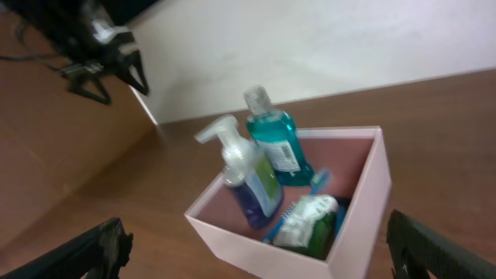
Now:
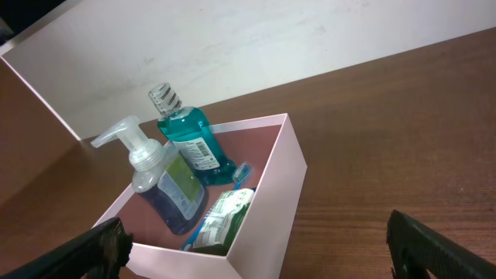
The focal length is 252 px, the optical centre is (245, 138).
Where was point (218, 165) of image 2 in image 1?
[298, 169]
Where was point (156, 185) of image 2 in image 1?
[245, 182]
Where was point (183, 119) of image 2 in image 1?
[273, 123]
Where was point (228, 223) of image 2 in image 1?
[309, 228]
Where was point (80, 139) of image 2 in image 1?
[157, 123]
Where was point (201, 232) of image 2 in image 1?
[283, 231]
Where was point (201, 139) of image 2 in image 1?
[287, 143]
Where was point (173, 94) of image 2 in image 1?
[266, 98]
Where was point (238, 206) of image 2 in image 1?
[320, 213]
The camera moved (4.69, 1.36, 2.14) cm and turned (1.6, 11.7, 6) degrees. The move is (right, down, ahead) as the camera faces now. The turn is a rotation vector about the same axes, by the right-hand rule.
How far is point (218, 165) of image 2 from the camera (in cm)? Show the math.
Same point in image 1: (298, 169)
Lens distortion: small
Corrected for the turn = (298, 169) rotated by (-1.6, -11.7, -6) degrees = (249, 172)
Disparity in x = 249 - 218 = 31 px
Pixels from centre = 249 - 245 = 4 px
Depth = (focal length · move right - pixels from centre · move ahead) / disparity = (252 · 4.69 - 4 · 2.14) / 31 = (1181.88 - 8.56) / 31 = 1173.32 / 31 = 37.8 cm
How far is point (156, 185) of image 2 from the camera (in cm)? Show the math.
Same point in image 1: (245, 182)
Lens distortion: small
Corrected for the turn = (245, 182) rotated by (-1.6, -11.7, -6) degrees = (198, 193)
Disparity in x = 198 - 156 = 42 px
Pixels from centre = 198 - 245 = -47 px
Depth = (focal length · move right - pixels from centre · move ahead) / disparity = (252 · 4.69 - (-47) · 2.14) / 42 = (1181.88 - (-100.58)) / 42 = 1282.46 / 42 = 30.5 cm
